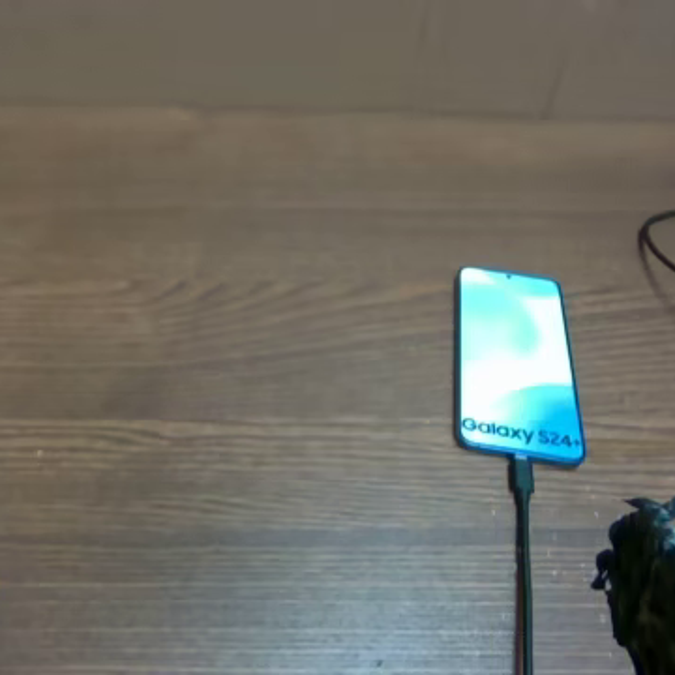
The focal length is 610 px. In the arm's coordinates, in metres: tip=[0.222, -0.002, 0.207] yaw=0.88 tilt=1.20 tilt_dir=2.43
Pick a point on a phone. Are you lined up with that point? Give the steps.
Phone: at (518, 420)
Going straight down, the gripper lands: below the picture
Gap right in the picture: about 0.158 m
Gap up in the picture: about 0.175 m
Picture right, in the arm's axes = (cos(yaw), sin(yaw)) = (cos(0.88), sin(0.88)) = (0.637, 0.771)
Picture up, in the arm's axes = (-sin(yaw), cos(yaw)) = (-0.771, 0.637)
Move = gap right * picture right + gap up * picture up = 0.158 * (0.637, 0.771) + 0.175 * (-0.771, 0.637) = (-0.034, 0.233) m
Goal = tip + move = (0.222, -0.002) + (-0.034, 0.233) = (0.188, 0.231) m
Length of the move = sqrt((-0.034)^2 + 0.233^2) = 0.235 m
Lined up (within 0.02 m)? 0.235 >= 0.02, so no
